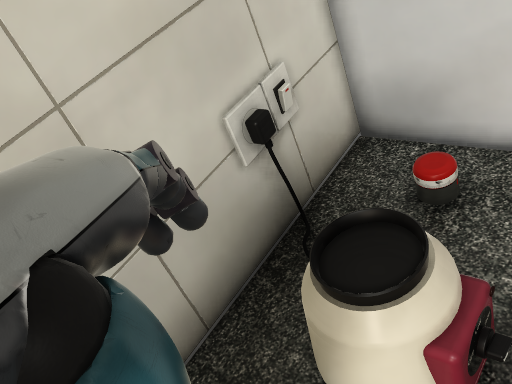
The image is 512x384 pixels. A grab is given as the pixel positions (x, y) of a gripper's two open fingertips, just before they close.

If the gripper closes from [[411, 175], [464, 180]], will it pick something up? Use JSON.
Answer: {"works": true}

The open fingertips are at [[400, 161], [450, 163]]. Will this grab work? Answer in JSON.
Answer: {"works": false, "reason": "slips"}

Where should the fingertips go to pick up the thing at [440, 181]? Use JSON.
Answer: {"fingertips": [[407, 182], [466, 174]]}

